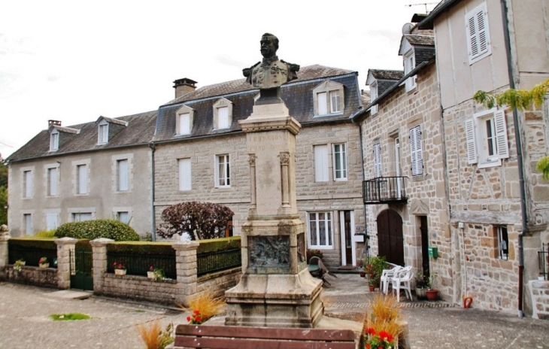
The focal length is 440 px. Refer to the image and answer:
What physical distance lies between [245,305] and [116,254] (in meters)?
6.87

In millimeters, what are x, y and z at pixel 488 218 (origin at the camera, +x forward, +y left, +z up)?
(8641, -4210, -866)

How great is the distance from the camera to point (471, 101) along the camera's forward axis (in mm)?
9023

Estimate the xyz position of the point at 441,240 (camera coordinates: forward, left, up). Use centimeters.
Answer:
(1032, -391, -155)

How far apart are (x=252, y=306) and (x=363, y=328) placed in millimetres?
1452

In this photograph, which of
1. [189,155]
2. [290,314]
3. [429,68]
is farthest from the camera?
[189,155]

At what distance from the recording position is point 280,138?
608cm

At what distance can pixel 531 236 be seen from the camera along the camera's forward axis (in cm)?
785

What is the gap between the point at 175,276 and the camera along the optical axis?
34.2 ft

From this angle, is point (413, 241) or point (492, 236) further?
point (413, 241)

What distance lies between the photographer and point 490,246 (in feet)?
28.6

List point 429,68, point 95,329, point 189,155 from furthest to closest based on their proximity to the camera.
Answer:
point 189,155 → point 429,68 → point 95,329

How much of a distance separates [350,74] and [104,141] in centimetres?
1272

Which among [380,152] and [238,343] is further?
[380,152]

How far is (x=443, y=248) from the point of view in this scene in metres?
10.2

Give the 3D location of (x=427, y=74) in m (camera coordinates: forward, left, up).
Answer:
(10.64, -3.71, 2.41)

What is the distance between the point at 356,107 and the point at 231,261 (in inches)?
295

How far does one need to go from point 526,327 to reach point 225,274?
22.3ft

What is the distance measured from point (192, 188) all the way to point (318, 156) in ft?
18.6

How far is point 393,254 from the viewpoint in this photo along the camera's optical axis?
12.6 metres

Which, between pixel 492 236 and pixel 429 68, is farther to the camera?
pixel 429 68

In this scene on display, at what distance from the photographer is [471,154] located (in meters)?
9.05

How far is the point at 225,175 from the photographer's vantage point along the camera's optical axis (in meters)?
18.0
